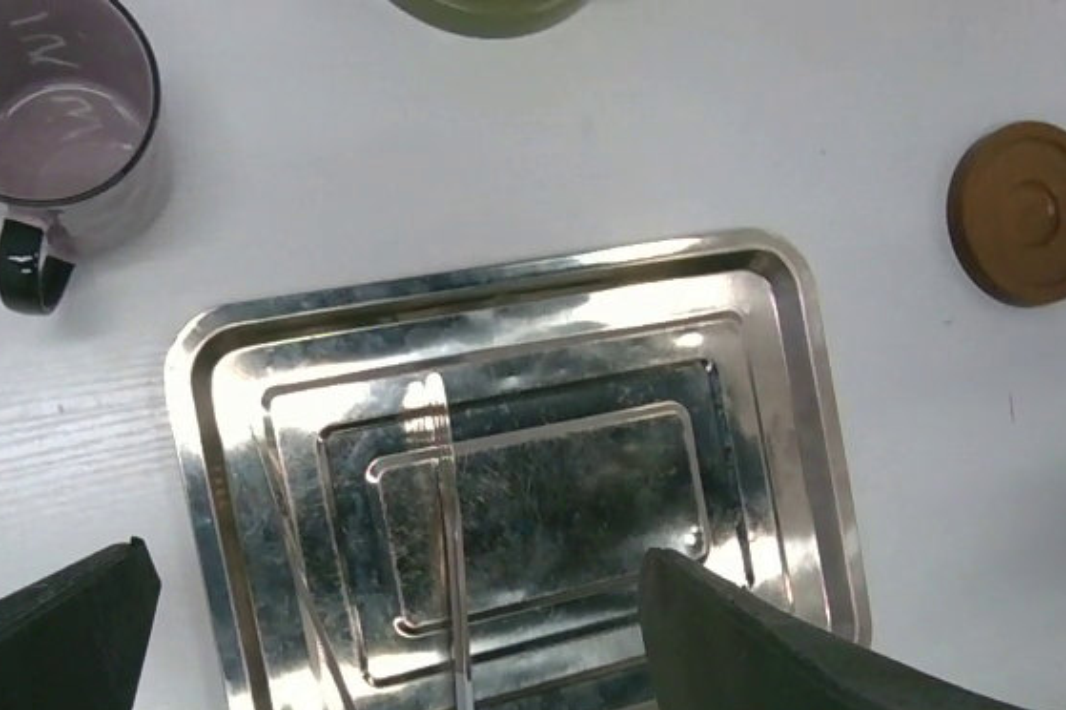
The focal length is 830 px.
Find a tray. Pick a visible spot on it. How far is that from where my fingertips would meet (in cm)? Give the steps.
Where the fingertips would meet: pixel (398, 559), depth ≈ 14.9 cm
Tray: pixel (630, 361), depth ≈ 43.8 cm
Ahead = object depth - fingertip depth = 43.8 - 14.9 = 28.9 cm
Right of the fingertips ≈ 11.3 cm
Down from the fingertips ≈ -7.2 cm
Total distance = √(ahead² + right² + down²) = √(28.9² + 11.3² + (-7.2)²) = 31.9 cm
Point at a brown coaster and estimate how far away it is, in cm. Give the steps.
Pixel: (1028, 195)
Edges: (1029, 123), (1029, 304)
Apparent span = 304 - 123 = 181 px
Physical span ≈ 10.8 cm
Depth = focal length · physical span / apparent span = 830 · 10.8 / 181 = 49.5 cm
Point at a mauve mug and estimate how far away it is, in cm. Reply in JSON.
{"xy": [29, 77], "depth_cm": 35.2}
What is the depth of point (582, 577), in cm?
43.2
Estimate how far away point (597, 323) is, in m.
0.434
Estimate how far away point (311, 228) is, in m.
0.404
